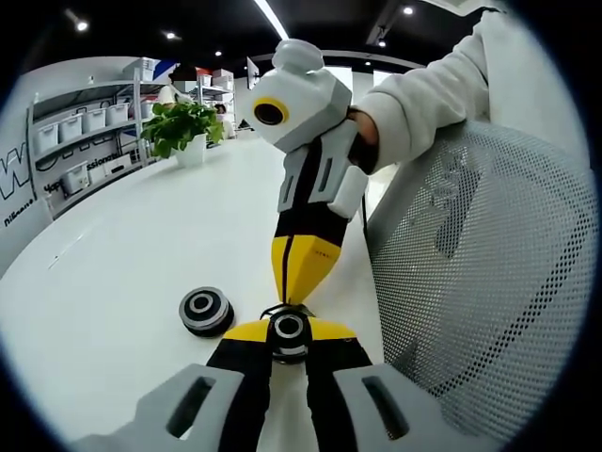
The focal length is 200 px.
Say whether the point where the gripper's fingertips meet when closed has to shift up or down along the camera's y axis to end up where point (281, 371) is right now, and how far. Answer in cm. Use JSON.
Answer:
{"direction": "down", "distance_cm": 3.7}

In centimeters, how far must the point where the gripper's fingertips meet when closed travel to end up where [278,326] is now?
2.0

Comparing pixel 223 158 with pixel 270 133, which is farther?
pixel 223 158

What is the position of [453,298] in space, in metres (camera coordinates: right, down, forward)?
(0.121, 0.053, 0.114)

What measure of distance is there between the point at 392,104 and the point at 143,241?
1.268 feet

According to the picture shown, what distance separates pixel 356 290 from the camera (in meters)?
0.172

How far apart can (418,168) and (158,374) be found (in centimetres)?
33.9

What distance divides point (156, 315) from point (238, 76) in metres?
6.249

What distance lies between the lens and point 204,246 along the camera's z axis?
0.771 feet

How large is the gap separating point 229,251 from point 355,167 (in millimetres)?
171

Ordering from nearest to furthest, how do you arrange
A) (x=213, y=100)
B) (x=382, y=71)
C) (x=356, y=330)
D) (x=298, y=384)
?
(x=298, y=384), (x=356, y=330), (x=213, y=100), (x=382, y=71)

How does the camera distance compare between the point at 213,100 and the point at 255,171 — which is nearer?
the point at 255,171

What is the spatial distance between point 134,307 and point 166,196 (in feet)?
1.189

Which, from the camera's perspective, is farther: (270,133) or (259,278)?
(259,278)

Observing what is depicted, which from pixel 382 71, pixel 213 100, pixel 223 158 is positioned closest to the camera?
pixel 223 158

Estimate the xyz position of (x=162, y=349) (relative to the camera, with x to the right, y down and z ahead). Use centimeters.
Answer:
(-11.0, 9.7, 11.2)

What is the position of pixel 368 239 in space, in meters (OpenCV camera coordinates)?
(0.095, 0.012, 0.260)

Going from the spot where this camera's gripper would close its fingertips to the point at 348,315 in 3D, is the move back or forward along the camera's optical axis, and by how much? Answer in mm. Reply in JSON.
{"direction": "forward", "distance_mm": 34}

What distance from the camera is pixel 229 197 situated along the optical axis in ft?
1.238

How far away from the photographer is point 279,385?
10.0cm

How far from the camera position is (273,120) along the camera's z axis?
137 mm

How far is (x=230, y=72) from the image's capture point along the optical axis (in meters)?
3.395

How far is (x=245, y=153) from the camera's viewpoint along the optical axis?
0.862 metres

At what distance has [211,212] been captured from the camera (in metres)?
0.322

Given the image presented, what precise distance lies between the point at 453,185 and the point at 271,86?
0.187 meters

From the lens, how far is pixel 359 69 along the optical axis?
3946 mm

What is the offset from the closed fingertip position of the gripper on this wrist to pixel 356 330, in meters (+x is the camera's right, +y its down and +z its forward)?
(0.041, 0.019, 0.021)
